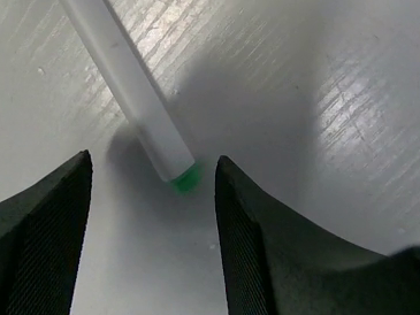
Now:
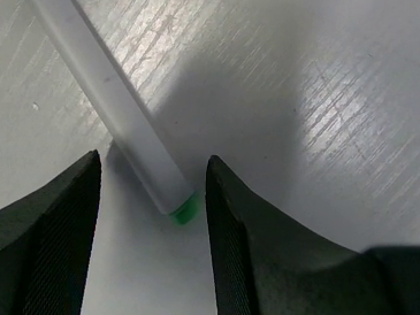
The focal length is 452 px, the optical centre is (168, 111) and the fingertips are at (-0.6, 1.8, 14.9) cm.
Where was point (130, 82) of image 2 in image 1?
[137, 50]
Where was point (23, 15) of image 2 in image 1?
out of view
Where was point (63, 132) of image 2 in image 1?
[67, 99]
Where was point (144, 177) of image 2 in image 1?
[150, 149]
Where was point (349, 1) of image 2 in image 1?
out of view
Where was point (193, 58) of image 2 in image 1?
[200, 30]
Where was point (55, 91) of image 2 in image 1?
[61, 56]
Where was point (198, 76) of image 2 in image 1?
[203, 48]
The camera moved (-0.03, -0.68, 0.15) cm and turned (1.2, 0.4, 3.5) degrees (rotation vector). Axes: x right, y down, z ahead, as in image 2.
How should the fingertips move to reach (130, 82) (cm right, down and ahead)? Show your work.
Match in image 1: (137, 50)
Lens distortion: small
With the camera's turn undone = (137, 50) rotated by (-1.2, -0.4, -3.5) degrees = (131, 62)
Shift in y = 62 − 82 = -20 px
Pixels from centre = 62 − 111 = -49 px
Depth = (focal length × move down − pixels from centre × move ahead) ÷ shift = (452 × (-0.68) − (-49) × 0.15) ÷ (-20) = (-307.36 − (-7.35)) ÷ (-20) = -300.01 ÷ (-20) = 15.0 cm
Right of the camera = (x − centre x) × depth ÷ focal length = (130 − 168) × 15.0 ÷ 452 = -1.3 cm
Down from the camera = (y − centre y) × depth ÷ focal length = (82 − 111) × 15.0 ÷ 452 = -1.0 cm
Offset = (right, down, depth) − fingertips = (-1.3, -1.0, 15.0) − (-0.6, 1.8, 14.9) = (-0.7, -2.8, 0.1) cm
Between the fingers? no
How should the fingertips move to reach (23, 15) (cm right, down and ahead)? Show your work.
Match in image 1: out of view, so can't triangulate
Estimated depth ≈ 15.4 cm
Right of the camera = (x − centre x) × depth ÷ focal length = (23 − 168) × 15.4 ÷ 452 = -4.9 cm
Down from the camera = (y − centre y) × depth ÷ focal length = (15 − 111) × 15.4 ÷ 452 = -3.3 cm
Offset = (right, down, depth) − fingertips = (-4.9, -3.3, 15.4) − (-0.6, 1.8, 14.9) = (-4.3, -5.1, 0.5) cm
Between the fingers? no
